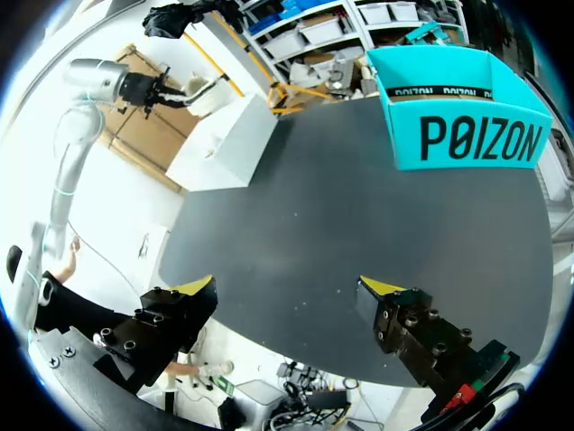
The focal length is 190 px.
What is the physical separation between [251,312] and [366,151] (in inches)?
16.69

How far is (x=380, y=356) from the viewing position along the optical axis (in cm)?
20.4

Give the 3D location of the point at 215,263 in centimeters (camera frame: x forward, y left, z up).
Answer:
(47.2, 19.0, -12.7)

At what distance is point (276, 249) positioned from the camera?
1.287 ft

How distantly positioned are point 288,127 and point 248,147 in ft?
0.51

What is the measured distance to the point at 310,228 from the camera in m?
0.37

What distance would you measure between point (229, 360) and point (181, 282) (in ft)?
3.33

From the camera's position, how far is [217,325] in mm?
1266

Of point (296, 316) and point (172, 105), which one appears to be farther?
point (172, 105)

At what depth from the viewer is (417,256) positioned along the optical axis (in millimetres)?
246

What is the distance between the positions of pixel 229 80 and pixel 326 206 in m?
1.49

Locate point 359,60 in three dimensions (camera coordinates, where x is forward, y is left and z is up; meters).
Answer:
(1.271, -0.686, 1.457)

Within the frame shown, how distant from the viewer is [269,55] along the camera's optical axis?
1765 mm

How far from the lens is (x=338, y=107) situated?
50.2 cm

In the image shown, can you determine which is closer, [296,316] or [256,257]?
[296,316]

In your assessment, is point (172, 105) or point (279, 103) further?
point (279, 103)

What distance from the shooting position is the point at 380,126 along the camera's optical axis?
394 millimetres
